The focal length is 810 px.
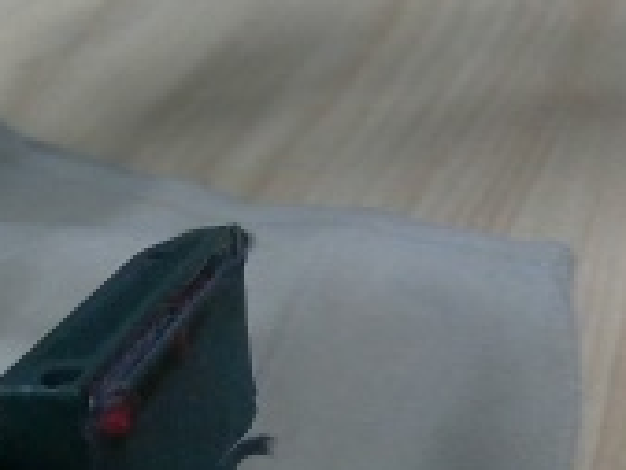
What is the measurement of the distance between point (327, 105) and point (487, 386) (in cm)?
10.9

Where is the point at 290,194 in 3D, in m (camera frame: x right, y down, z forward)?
(-0.005, -0.011, 0.216)

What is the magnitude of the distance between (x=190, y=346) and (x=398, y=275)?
0.345 ft

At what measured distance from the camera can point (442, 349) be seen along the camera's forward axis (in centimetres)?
17.0

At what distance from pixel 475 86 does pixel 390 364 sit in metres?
0.097

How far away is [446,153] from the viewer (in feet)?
0.702

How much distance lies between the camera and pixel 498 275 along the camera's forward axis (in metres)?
0.180

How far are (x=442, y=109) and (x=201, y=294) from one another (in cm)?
15.2

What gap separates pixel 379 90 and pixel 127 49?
93 mm

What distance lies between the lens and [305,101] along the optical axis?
0.797 feet

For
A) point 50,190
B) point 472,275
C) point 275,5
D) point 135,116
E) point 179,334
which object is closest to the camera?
point 179,334

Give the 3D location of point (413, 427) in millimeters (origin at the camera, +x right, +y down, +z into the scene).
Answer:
(20, 39, 160)

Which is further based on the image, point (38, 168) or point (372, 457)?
point (38, 168)

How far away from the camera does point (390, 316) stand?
179mm

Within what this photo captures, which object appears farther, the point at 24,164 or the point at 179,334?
the point at 24,164

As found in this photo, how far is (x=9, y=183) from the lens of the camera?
23.5 centimetres

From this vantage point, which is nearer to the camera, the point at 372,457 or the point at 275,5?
the point at 372,457

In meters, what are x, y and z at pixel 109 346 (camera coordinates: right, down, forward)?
(-0.018, 0.010, 0.076)

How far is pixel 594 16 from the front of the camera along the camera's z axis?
9.50 inches

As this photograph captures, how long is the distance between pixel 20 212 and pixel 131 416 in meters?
0.162

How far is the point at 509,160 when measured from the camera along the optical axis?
206 mm

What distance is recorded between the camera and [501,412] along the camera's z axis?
0.515 ft

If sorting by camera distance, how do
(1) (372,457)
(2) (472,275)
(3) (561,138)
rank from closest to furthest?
(1) (372,457)
(2) (472,275)
(3) (561,138)
